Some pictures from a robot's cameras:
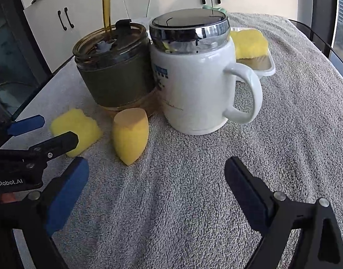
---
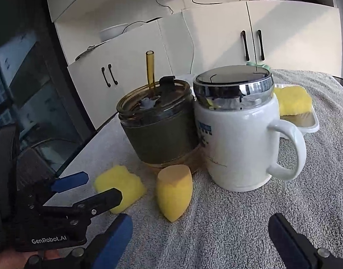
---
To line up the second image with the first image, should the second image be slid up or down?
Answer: up
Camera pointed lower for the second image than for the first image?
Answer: no
